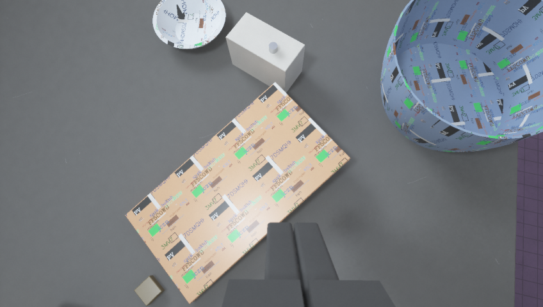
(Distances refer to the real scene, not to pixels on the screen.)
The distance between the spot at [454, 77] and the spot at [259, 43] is 21.7 centimetres.
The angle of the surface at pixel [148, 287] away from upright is 90°.
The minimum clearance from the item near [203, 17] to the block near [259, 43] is 2.5 centimetres.
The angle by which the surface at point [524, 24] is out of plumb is 6°.
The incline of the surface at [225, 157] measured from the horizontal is 8°.
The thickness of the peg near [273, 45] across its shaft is 0.9 centimetres.
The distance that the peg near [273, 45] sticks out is 0.7 centimetres.
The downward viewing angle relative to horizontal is 73°.
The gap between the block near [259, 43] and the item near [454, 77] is 7.7 centimetres.
